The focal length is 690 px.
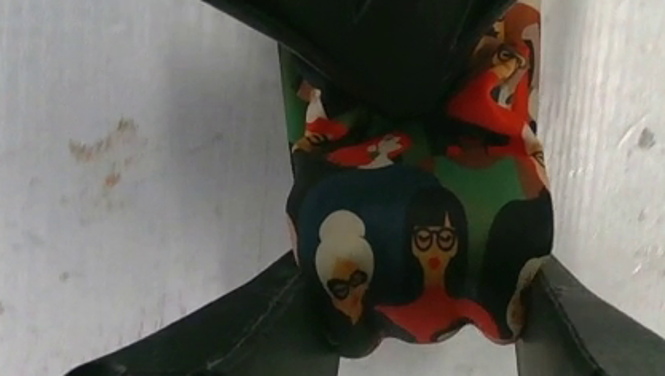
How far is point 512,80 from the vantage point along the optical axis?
0.421 ft

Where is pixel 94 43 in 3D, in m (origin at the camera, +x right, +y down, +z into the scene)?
(-0.050, -0.031, 0.157)

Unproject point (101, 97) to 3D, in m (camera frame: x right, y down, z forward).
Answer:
(-0.049, -0.020, 0.160)

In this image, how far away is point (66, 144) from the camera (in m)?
0.163

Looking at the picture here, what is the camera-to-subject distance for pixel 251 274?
17.2 centimetres

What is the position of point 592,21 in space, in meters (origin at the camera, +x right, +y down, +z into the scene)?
(0.061, -0.039, 0.155)

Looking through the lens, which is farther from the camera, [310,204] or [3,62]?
[3,62]

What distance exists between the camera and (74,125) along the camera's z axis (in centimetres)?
16.2

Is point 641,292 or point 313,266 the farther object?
point 641,292

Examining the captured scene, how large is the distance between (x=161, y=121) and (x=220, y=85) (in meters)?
0.016

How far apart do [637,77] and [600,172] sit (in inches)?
1.00

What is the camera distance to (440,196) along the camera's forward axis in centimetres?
11.3

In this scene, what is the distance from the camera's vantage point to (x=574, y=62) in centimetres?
15.8

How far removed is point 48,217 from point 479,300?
104mm

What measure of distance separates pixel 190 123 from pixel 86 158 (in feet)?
0.079

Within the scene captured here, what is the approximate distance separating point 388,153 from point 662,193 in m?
0.088

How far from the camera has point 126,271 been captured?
0.172m

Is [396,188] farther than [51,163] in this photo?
No

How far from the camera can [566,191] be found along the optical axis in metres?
0.167

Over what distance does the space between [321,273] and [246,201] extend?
54 mm

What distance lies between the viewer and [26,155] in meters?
0.164
